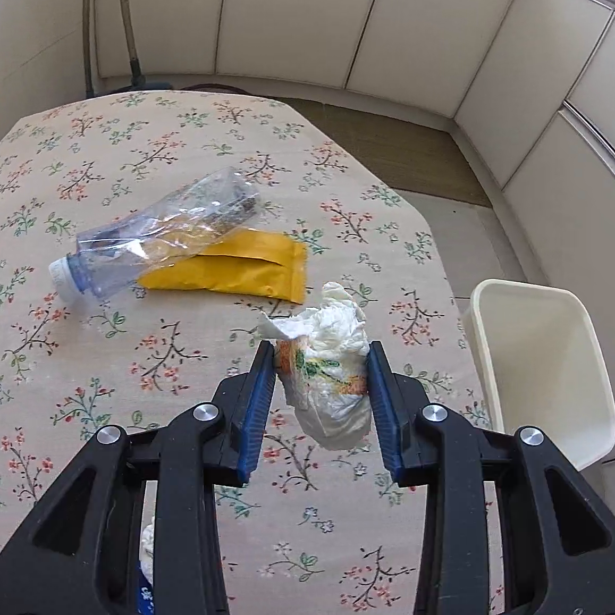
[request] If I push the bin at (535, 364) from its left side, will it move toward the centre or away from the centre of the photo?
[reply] away from the centre
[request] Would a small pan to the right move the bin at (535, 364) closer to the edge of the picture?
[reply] no
